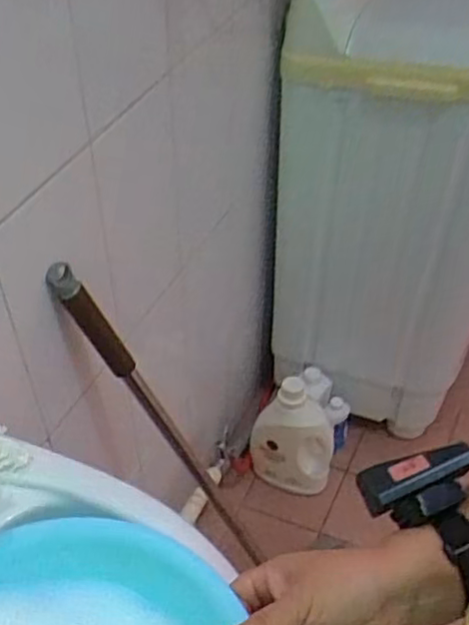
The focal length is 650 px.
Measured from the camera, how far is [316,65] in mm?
1204

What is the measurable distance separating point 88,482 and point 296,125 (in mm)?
776

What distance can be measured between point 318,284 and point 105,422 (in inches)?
21.29

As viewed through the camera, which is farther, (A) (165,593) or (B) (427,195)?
(B) (427,195)

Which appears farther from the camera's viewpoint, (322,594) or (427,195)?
(427,195)

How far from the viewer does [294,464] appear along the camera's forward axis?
1.523 metres

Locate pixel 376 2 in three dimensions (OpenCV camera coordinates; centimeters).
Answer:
(20.3, -44.3, 116.5)

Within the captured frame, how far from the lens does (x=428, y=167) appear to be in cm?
119.3

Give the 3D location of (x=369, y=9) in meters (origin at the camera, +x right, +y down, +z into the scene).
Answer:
(0.190, -0.426, 1.143)

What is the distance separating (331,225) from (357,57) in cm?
25.5

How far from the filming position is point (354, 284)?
4.657 feet

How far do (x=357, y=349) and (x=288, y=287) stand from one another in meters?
0.267

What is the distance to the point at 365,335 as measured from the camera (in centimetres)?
153.5

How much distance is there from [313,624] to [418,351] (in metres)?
1.203

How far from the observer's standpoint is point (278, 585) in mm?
396

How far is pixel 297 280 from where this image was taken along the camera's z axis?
1.397 metres

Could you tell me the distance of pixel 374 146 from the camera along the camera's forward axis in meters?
1.156

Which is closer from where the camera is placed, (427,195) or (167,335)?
(427,195)

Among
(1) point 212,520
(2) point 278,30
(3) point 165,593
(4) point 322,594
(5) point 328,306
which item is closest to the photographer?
(4) point 322,594

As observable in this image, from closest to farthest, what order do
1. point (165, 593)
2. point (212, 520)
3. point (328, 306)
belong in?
point (165, 593)
point (212, 520)
point (328, 306)

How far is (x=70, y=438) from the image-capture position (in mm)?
1113

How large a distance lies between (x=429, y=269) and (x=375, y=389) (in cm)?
36.5

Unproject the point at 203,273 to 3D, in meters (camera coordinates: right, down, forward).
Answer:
(-0.066, -0.067, 1.328)
